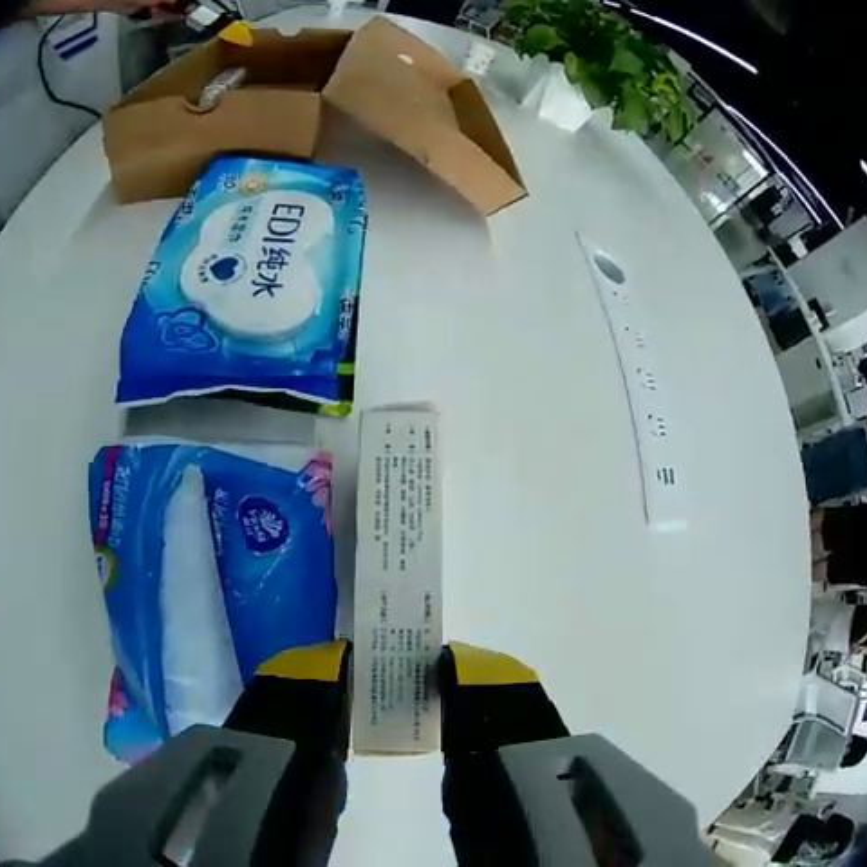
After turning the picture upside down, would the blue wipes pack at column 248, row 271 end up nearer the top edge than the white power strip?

no

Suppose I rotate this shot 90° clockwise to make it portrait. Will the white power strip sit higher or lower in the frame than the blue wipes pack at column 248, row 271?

lower

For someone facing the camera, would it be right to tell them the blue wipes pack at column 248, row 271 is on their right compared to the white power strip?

yes

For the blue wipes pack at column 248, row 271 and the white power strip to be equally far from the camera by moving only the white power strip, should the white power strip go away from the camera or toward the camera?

toward the camera

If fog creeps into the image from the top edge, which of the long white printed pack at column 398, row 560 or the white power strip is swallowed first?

the white power strip

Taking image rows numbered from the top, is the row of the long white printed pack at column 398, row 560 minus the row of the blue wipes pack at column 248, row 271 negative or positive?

positive

